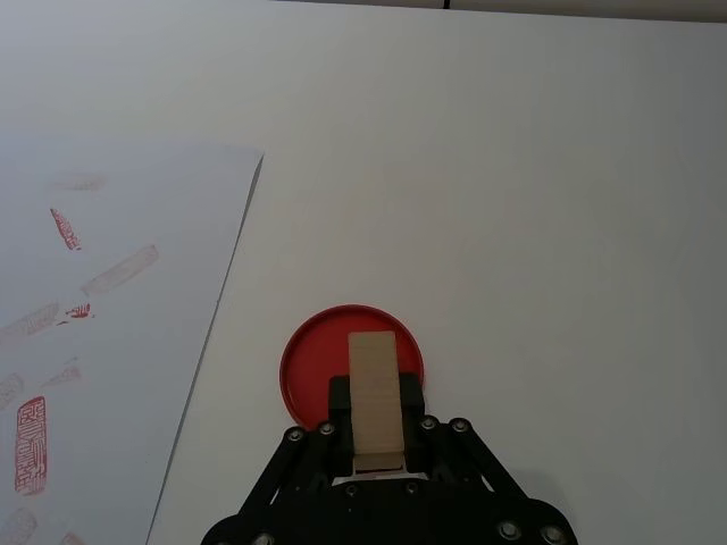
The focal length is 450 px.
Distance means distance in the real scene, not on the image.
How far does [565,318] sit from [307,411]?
0.134 meters

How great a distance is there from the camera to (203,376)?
213mm

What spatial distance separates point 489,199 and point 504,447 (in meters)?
0.133

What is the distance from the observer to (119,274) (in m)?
0.238

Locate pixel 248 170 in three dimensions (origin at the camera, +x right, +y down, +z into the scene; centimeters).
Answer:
(-6.8, -6.1, 26.6)

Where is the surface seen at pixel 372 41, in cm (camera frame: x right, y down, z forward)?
(0.6, -16.3, 31.3)

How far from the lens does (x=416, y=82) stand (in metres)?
0.294

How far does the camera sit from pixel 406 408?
0.516 ft

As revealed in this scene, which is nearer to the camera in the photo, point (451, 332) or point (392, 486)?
point (392, 486)

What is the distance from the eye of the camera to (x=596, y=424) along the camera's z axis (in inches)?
7.90

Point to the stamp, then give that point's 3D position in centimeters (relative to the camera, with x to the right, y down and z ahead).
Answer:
(373, 369), at (0.4, 3.5, 16.3)

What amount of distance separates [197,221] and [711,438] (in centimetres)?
27.4

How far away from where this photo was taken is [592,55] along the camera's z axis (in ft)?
0.985

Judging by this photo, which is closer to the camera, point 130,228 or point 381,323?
point 381,323

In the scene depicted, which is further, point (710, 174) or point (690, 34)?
point (690, 34)

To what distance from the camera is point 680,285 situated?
9.03 inches

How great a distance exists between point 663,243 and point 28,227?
353 mm

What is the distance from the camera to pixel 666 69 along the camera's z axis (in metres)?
0.292
